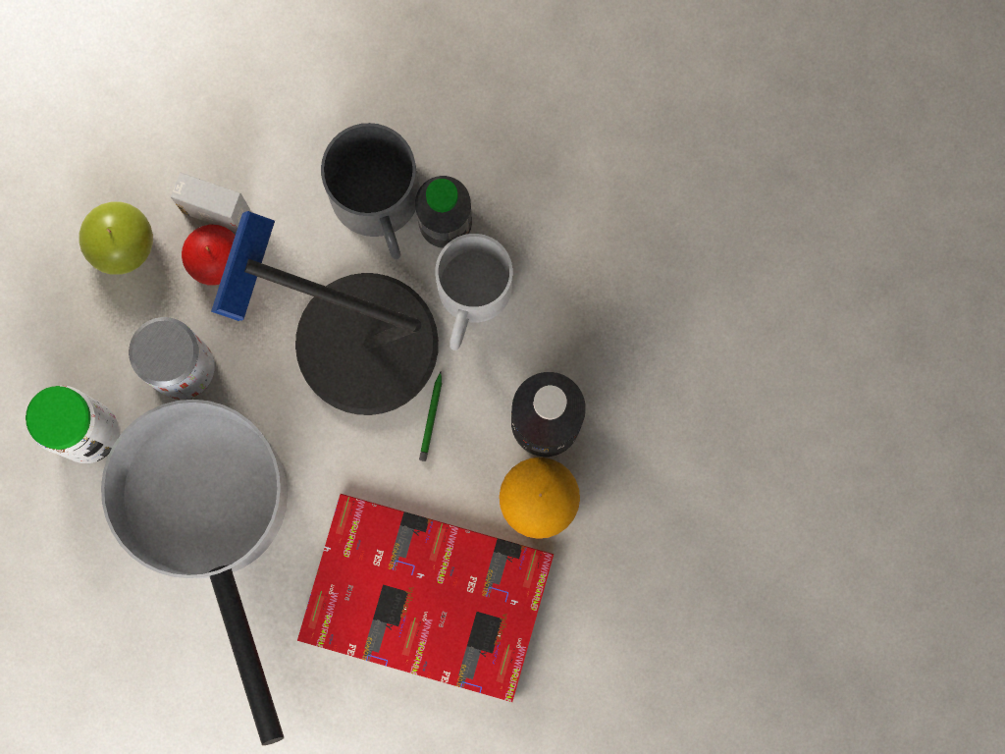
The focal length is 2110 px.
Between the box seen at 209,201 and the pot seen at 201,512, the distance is 0.31 meters.
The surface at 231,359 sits 2.11 meters from the camera.
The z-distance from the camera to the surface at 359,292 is 2.10 meters.
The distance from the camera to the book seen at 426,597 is 2.06 meters.
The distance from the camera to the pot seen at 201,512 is 2.09 meters.
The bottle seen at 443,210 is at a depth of 2.00 meters.
